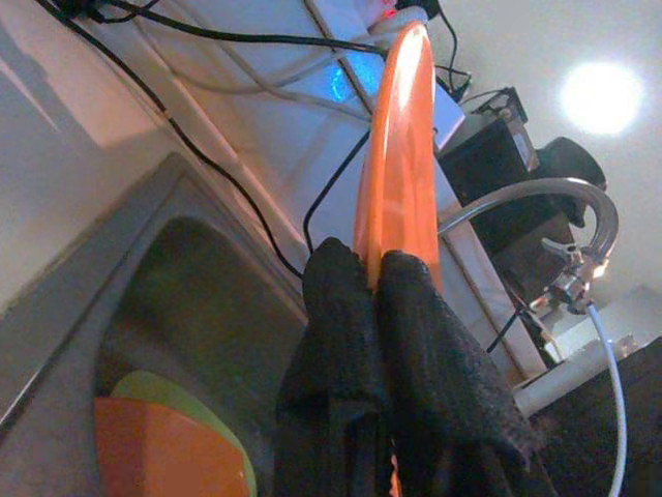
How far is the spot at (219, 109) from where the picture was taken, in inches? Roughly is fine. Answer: 18 inches.
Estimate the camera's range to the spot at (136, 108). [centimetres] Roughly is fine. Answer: 38 centimetres.
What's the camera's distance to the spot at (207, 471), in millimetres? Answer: 350 millimetres.
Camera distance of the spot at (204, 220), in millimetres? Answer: 388 millimetres.
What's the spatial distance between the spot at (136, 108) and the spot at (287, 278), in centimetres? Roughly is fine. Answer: 25 centimetres.
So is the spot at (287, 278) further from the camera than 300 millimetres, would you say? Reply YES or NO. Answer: YES.
